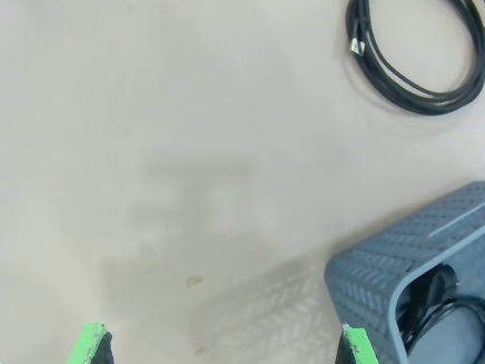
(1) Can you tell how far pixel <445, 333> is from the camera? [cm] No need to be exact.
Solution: around 35 cm
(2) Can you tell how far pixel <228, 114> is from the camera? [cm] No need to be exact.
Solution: around 32 cm
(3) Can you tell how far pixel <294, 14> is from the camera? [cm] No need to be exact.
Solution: around 33 cm
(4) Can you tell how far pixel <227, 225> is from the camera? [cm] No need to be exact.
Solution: around 32 cm
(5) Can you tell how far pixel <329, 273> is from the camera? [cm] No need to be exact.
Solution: around 32 cm
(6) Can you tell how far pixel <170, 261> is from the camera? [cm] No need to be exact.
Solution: around 31 cm
